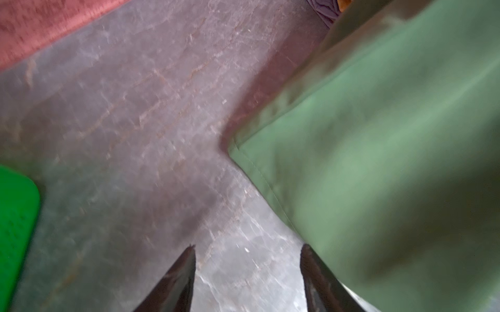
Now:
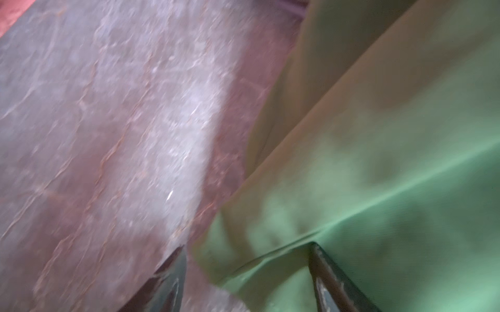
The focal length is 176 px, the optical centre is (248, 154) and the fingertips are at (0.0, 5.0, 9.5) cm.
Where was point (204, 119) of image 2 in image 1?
[257, 70]
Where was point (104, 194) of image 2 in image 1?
[189, 87]
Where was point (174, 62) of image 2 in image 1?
[250, 33]
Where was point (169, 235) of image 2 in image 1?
[217, 121]
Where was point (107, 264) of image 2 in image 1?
[180, 121]
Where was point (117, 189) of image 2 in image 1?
[196, 87]
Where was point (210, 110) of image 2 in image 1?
[262, 67]
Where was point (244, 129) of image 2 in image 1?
[278, 84]
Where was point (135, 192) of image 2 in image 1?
[206, 93]
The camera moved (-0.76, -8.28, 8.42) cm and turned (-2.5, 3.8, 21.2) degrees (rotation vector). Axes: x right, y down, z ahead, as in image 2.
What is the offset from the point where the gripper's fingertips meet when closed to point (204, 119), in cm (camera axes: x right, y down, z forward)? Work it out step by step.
Same point in image 1: (257, 70)
Lens distortion: small, but non-square pixels can throw off triangulation
Depth: about 14.5 cm
Right of the camera: about -3.6 cm
Down from the camera: about -2.7 cm
From the fingertips = (right, down, depth) - fingertips = (-3.6, -2.7, 14.5) - (0.0, 5.0, 9.5) = (-3.6, -7.7, 5.0) cm
Would the fingertips close on that exact spot? no
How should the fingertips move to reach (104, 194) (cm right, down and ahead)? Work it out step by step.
Same point in image 1: (189, 87)
Lens distortion: small, but non-square pixels can throw off triangulation
Depth: about 13.1 cm
Right of the camera: about -10.8 cm
Down from the camera: about 2.8 cm
From the fingertips = (right, down, depth) - fingertips = (-10.8, 2.8, 13.1) - (0.0, 5.0, 9.5) = (-10.8, -2.2, 3.6) cm
Would the fingertips close on that exact spot? no
